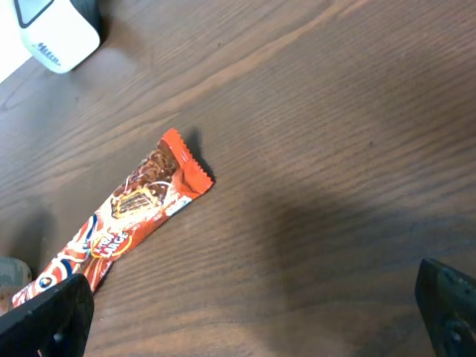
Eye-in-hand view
Operator: Give me the side offset to the boxy white scanner seen at (60, 23), measured from the fingertips.
Robot: left 9 inches
Operator: Compute the depth of the boxy white scanner seen at (60, 23) in camera coordinates.
Robot: 15 inches
Operator: In the robot's wrist image, does the tool tip move up or down to aim at the boxy white scanner seen at (60, 23)?
Robot: up
